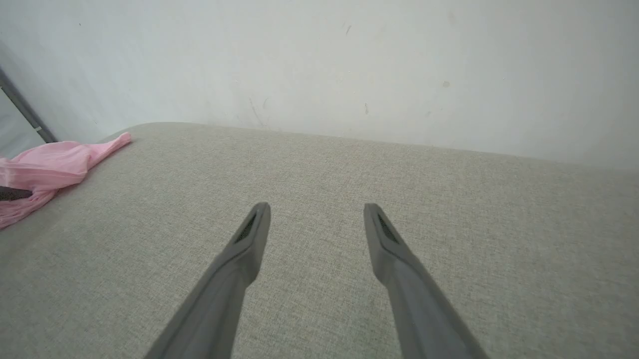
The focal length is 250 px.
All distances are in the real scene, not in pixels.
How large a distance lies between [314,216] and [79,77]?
109.2 centimetres

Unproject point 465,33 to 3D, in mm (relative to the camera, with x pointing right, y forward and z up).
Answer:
(199, 323, 196)

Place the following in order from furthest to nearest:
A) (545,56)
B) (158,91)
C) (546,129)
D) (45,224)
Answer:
(158,91) → (546,129) → (545,56) → (45,224)

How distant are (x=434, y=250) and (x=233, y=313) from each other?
0.512 feet

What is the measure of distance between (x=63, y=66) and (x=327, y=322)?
4.011 ft

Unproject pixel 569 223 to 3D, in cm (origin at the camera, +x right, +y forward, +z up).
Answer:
(20.1, 18.7, -3.6)

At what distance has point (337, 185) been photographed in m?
0.254

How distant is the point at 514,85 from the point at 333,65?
273mm

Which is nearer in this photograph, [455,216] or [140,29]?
[455,216]

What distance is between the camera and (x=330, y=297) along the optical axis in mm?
158

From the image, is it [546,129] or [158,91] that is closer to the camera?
[546,129]

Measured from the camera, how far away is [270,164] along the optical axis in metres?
0.304

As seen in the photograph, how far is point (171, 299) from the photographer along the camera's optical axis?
0.559ft

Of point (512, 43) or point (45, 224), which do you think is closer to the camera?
point (45, 224)

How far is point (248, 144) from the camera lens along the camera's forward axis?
1.204 feet

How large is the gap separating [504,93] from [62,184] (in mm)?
628

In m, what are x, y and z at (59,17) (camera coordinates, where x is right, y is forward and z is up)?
(-0.749, 0.664, 0.470)

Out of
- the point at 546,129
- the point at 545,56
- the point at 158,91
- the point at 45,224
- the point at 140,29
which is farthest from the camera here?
the point at 158,91

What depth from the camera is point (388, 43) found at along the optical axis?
1.217 ft

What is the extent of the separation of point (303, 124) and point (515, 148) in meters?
0.385

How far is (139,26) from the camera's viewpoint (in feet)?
1.840

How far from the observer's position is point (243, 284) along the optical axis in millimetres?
77

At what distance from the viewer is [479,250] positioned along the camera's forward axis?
175 mm
